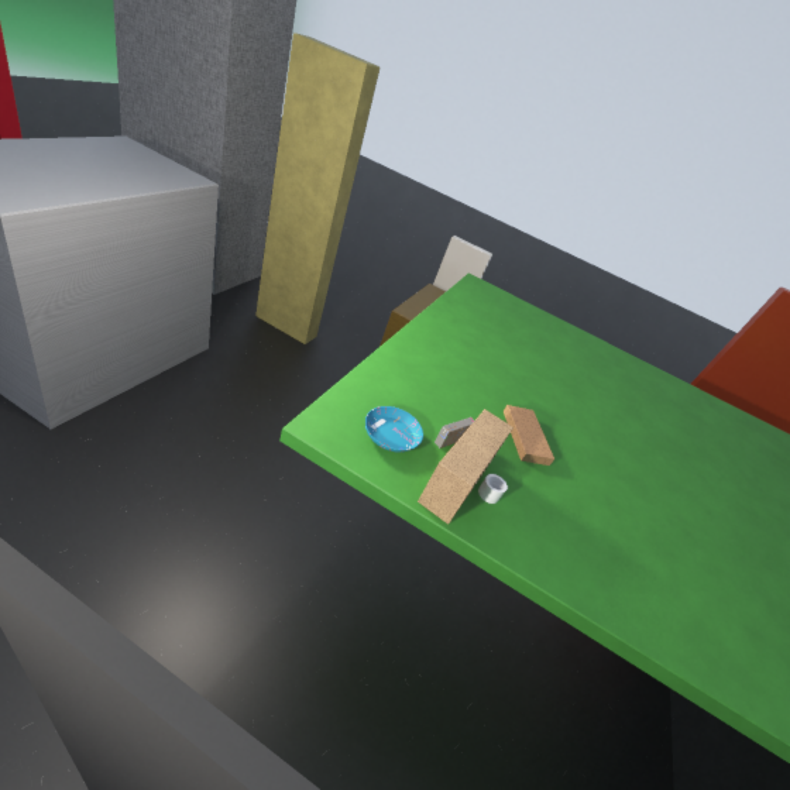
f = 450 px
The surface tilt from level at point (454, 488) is 90 degrees.
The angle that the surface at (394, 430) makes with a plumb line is 90 degrees.
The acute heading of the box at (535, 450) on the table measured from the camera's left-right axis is 86 degrees.
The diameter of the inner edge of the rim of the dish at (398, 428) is 9 cm.
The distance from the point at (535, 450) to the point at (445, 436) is 17 cm.
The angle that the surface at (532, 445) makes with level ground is 0 degrees.
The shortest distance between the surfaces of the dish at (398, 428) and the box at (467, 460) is 5 cm.
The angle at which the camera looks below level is 37 degrees.
